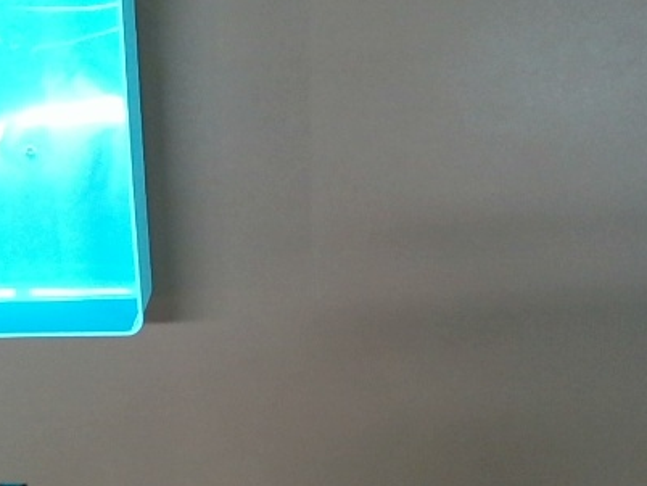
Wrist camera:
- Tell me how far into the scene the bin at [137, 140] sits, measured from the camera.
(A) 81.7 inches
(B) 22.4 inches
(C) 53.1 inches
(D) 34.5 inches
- B
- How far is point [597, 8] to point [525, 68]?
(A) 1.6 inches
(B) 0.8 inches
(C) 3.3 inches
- C
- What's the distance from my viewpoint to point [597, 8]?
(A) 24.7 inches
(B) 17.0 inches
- A
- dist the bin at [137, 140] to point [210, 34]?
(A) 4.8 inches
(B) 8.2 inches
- A
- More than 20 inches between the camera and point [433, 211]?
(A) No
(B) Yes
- B
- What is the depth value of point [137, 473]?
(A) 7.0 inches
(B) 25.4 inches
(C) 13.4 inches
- B
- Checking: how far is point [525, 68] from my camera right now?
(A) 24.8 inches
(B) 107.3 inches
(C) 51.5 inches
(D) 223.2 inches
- A
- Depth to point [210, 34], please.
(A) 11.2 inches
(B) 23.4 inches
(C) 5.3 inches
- B
